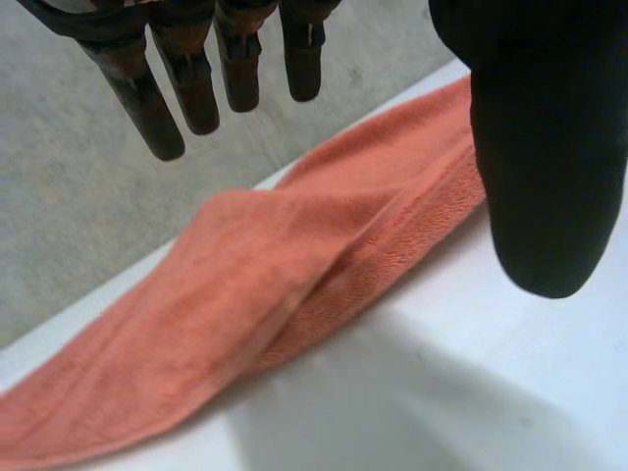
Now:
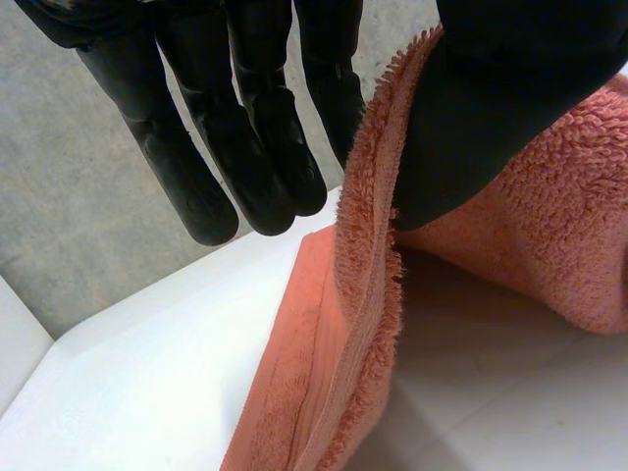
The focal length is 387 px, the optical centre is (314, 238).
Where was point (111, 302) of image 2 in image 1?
[18, 335]
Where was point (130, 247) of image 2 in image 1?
[34, 268]
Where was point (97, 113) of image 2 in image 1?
out of view
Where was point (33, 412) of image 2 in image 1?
out of view
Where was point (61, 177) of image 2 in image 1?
out of view
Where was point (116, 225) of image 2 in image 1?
[12, 244]
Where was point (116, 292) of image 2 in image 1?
[23, 323]
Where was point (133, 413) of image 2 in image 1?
out of view
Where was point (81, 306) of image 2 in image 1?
out of view
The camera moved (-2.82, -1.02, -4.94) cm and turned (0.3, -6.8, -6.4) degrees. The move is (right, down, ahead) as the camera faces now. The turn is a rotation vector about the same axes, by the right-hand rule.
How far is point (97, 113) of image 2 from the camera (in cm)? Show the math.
Same point in image 1: out of view, so can't triangulate
Depth by eye ~ 57.7 cm
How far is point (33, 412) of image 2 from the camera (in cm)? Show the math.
Same point in image 1: out of view, so can't triangulate
Depth by eye ~ 40.2 cm
